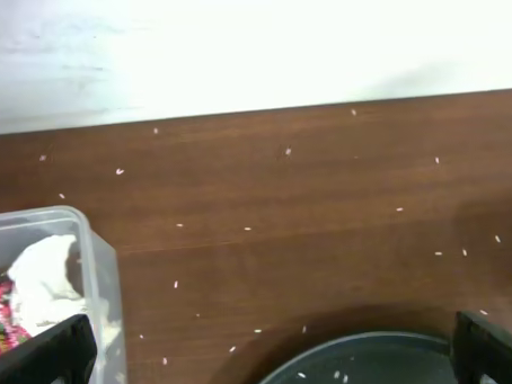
### Along the direction of approach, how far does the white tissue at <46, 279> lie ahead of the tips? A rough figure will do.
7 inches

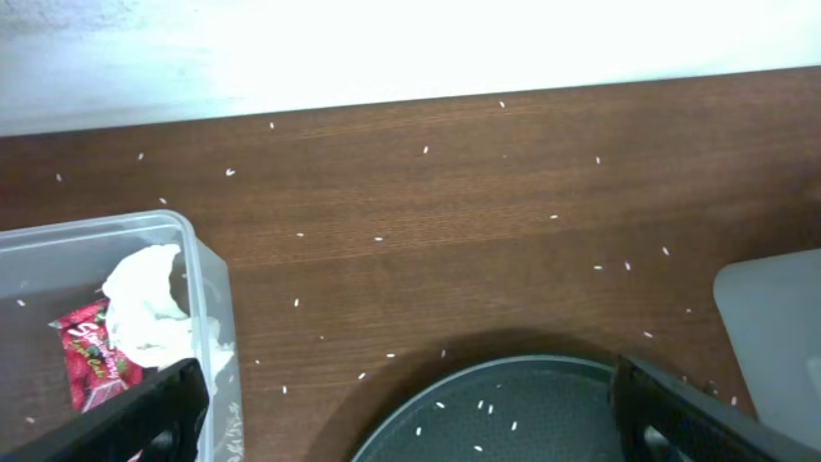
### Along the direction of approach, how far does the red wrapper at <96, 363> lie ahead of the tips? A rough figure will do.
7 inches

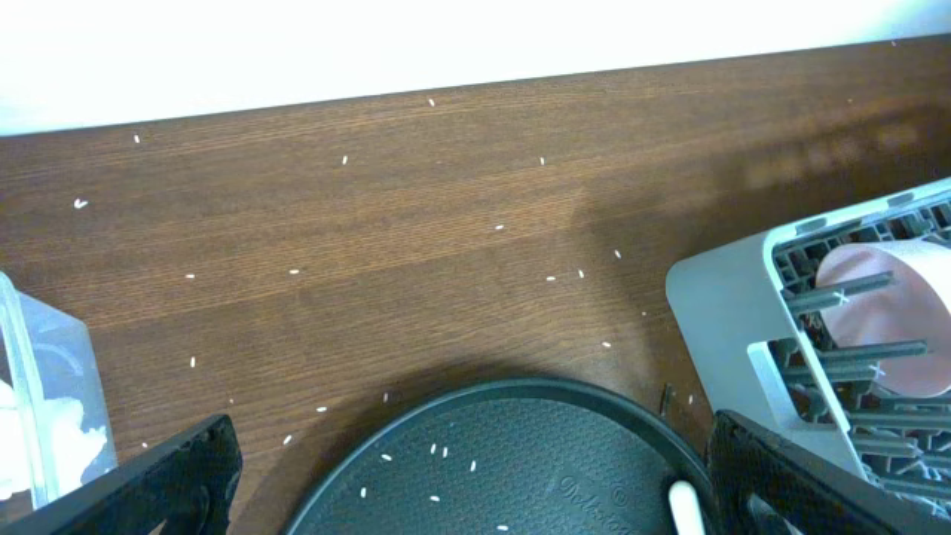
### Along the direction of approach, how far does the round tray at <565, 445> lie ahead of the tips? A rough figure will do.
8 inches

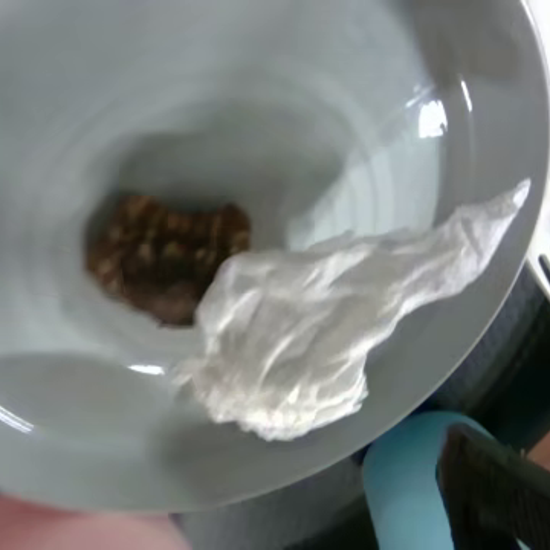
### Along the direction of approach, how far does the crumpled tissue at <323, 330> lie ahead of the tips? A rough figure will do.
1 inch

